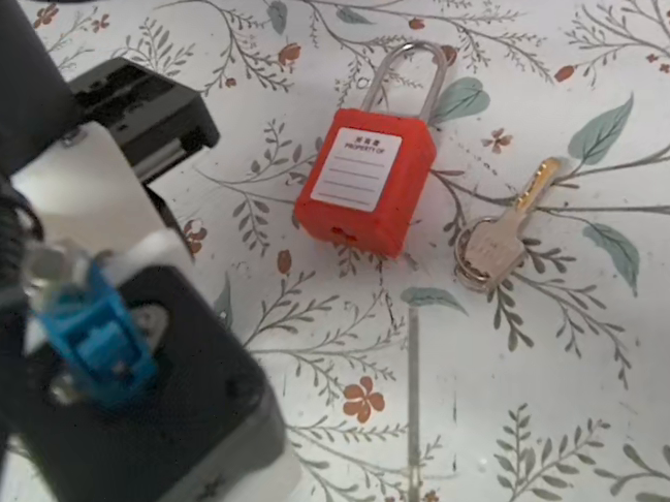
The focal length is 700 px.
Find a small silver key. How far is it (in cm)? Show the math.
Pixel: (488, 250)
Edges: (465, 283), (561, 159)
Size in the image = √((561 - 465)² + (283 - 159)²) = 157 px
Actual size ≈ 5.4 cm
Distance from the camera = focal length · actual size / size in the image = 700 · 5.4 / 157 = 24.1 cm
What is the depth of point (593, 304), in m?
0.225
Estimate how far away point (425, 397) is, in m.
0.226
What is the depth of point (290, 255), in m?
0.269
